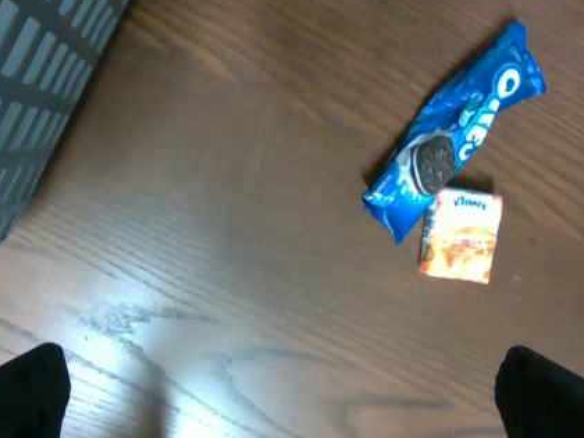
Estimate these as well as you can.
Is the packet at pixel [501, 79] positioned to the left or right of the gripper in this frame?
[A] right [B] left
A

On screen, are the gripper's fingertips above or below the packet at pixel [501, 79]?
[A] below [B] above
A

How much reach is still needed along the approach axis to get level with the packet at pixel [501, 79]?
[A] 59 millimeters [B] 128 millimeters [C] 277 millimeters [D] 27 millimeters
C

